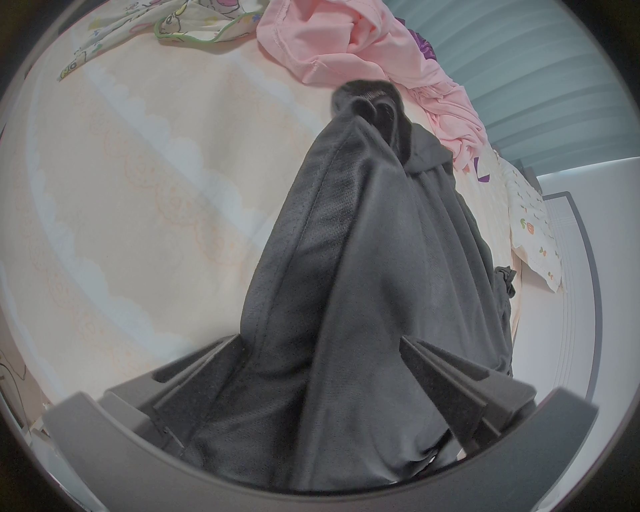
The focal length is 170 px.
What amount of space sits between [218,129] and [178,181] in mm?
36

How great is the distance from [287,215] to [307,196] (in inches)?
0.58

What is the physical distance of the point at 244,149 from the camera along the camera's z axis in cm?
7.9

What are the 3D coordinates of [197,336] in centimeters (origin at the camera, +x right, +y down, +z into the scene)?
(-5.5, 3.6, 6.4)

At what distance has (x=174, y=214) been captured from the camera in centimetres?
6.3

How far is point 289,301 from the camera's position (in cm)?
7.9

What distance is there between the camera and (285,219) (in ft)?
0.280

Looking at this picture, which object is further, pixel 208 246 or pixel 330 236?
pixel 330 236

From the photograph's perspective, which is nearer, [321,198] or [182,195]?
[182,195]

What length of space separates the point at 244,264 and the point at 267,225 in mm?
22

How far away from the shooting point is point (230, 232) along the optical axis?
0.245ft

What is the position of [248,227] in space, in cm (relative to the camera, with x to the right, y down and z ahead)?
(-3.4, -1.4, 7.9)

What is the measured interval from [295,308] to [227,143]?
0.092 meters

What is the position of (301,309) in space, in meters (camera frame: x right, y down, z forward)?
(-0.009, 0.025, 0.080)

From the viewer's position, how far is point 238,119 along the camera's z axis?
7.7cm

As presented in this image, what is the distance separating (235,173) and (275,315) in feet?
0.238

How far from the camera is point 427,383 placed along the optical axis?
0.199 ft

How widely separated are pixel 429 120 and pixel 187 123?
0.294 meters

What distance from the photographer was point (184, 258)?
6.5 centimetres

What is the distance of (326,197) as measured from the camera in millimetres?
93

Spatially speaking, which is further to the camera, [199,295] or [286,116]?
[286,116]
